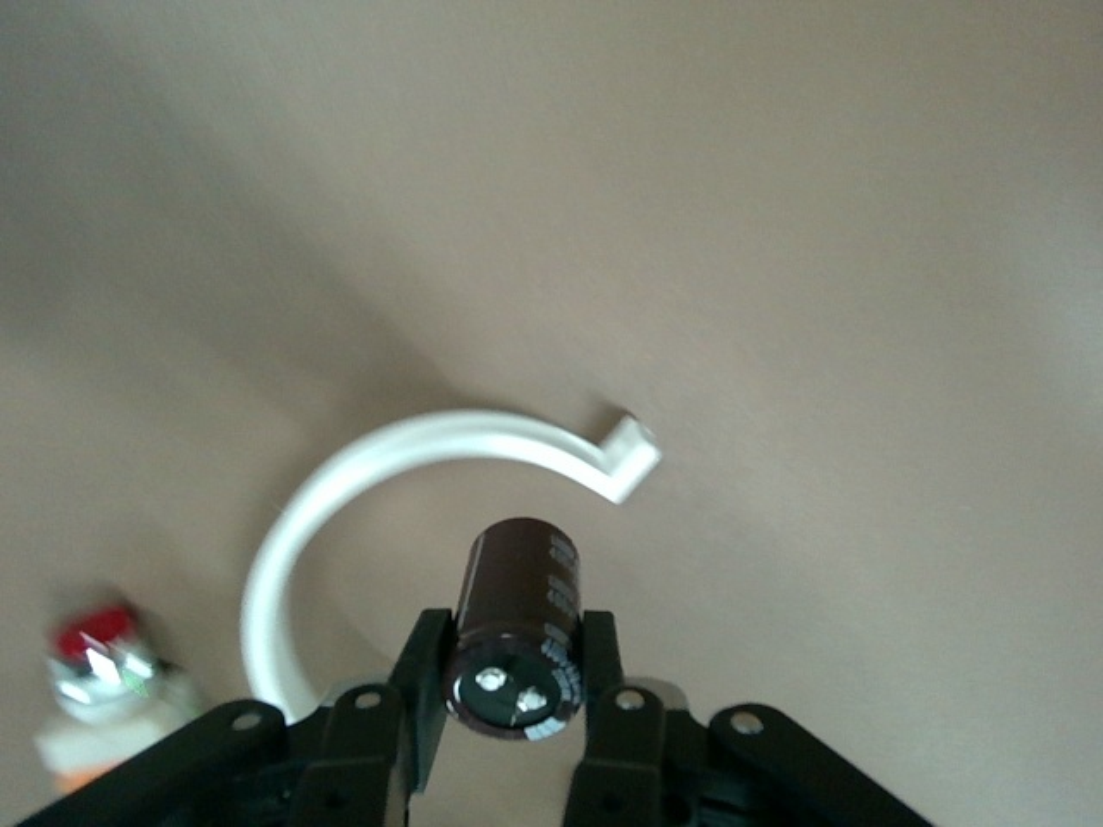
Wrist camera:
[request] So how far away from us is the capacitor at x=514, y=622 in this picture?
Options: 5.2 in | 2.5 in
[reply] 5.2 in
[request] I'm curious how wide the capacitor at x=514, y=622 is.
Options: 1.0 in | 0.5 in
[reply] 1.0 in
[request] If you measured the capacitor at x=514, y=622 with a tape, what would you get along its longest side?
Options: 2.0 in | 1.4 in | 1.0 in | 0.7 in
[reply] 2.0 in
